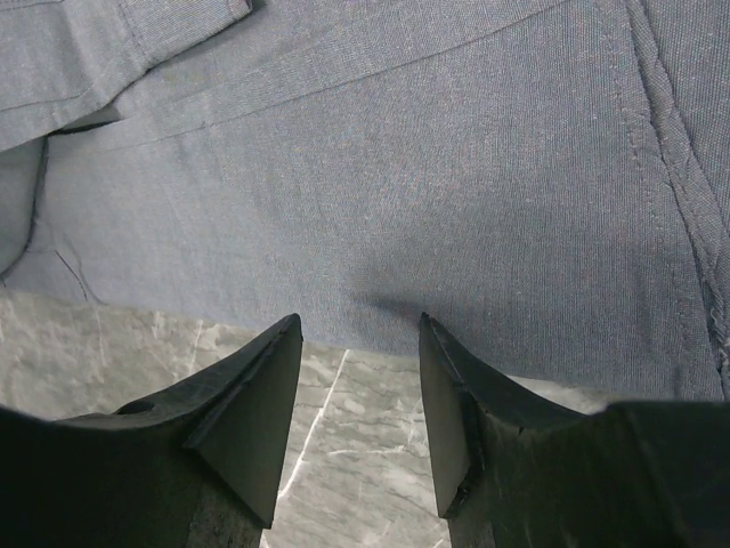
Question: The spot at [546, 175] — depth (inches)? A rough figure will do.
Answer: 5 inches.

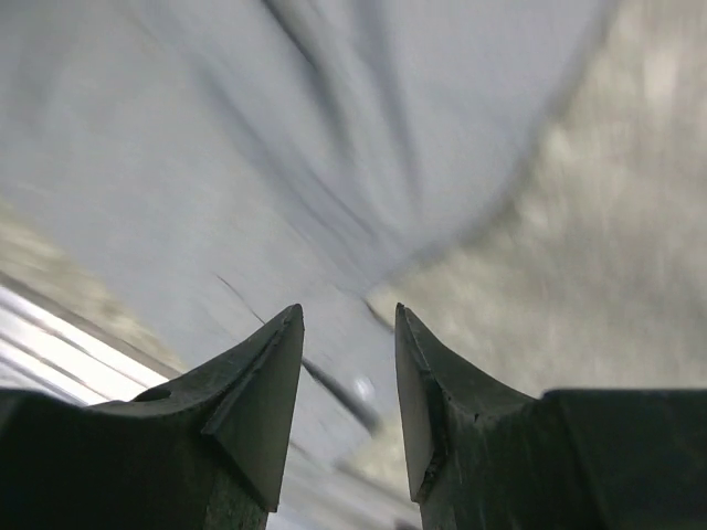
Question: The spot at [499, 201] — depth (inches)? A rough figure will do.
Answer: 9 inches.

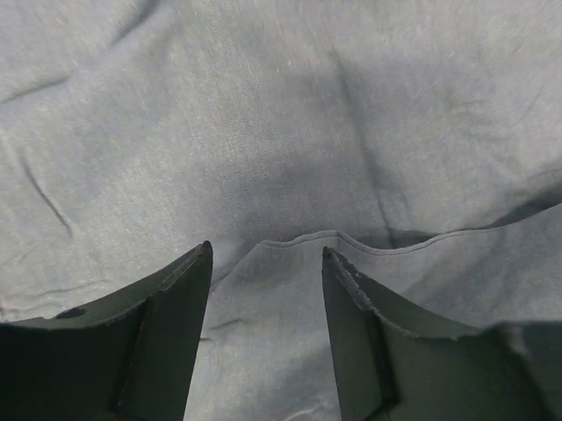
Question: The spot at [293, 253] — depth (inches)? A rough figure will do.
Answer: 7 inches.

